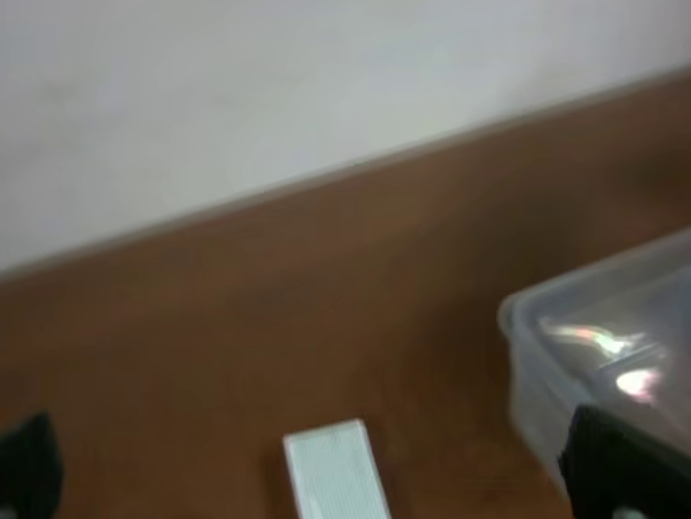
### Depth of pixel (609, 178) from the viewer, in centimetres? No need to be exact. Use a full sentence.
The distance from the camera to pixel (609, 178) is 56 cm.

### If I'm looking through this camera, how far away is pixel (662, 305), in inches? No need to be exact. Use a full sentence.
From the lens, pixel (662, 305) is about 15 in away.

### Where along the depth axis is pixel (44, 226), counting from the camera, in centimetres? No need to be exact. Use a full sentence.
Pixel (44, 226) has a depth from the camera of 55 cm.

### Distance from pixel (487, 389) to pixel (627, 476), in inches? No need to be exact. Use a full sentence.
The distance of pixel (627, 476) from pixel (487, 389) is about 12 in.

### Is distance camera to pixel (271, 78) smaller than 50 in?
Yes

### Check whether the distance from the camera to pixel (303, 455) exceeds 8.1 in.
Yes

